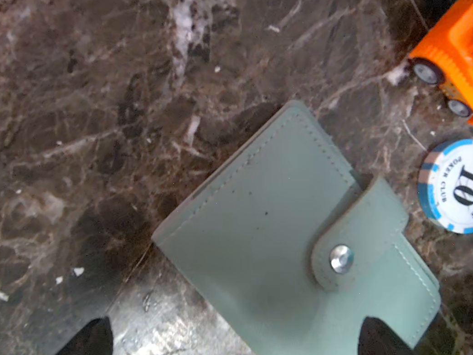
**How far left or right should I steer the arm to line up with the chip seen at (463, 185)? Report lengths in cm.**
10.5 right

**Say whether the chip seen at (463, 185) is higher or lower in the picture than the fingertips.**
higher

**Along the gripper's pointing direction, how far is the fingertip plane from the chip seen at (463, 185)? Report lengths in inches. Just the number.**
2.2

